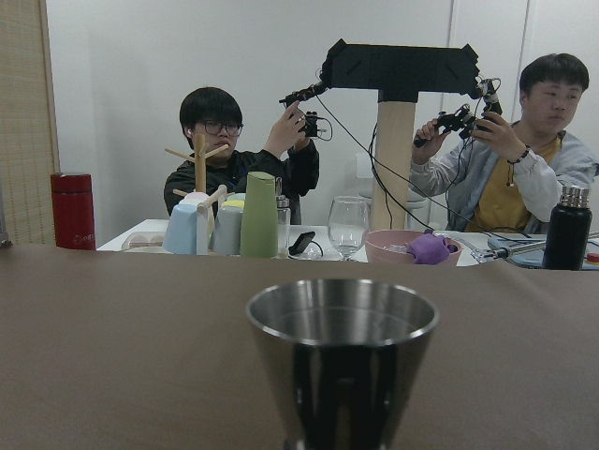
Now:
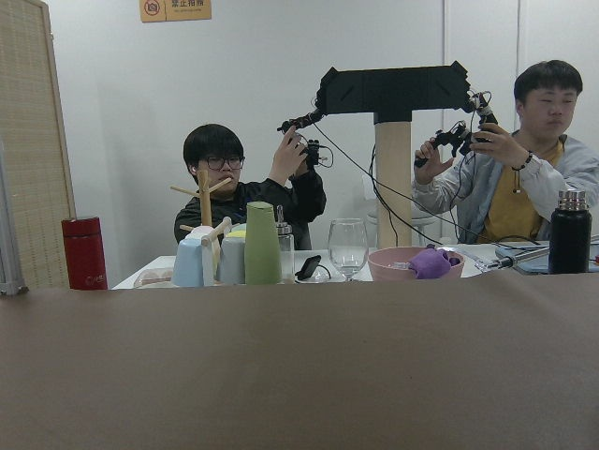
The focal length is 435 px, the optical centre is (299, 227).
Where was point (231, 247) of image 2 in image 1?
[227, 216]
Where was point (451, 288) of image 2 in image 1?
[451, 276]
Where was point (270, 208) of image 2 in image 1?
[272, 180]
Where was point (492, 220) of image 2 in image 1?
[482, 209]
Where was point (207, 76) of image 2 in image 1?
[205, 36]
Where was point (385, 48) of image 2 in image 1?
[391, 24]
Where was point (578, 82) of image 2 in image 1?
[585, 78]
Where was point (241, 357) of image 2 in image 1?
[239, 332]
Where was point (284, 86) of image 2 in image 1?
[285, 55]
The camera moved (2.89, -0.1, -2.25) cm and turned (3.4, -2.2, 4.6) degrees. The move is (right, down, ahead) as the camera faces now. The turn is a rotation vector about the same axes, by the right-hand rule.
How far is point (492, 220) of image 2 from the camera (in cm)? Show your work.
In image 1: (482, 209)
Lens distortion: small
With the camera's turn undone = (482, 209) rotated by (-3.4, 2.2, -4.6) degrees = (501, 219)
Disparity in x = 501 − 492 = 9 px, too small to triangulate
Estimated depth ≈ 164.1 cm
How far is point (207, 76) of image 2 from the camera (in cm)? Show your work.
In image 1: (205, 36)
Lens distortion: small
With the camera's turn undone = (205, 36) rotated by (-3.4, 2.2, -4.6) degrees = (211, 75)
Disparity in x = 211 − 207 = 4 px, too small to triangulate
Estimated depth ≈ 249.5 cm
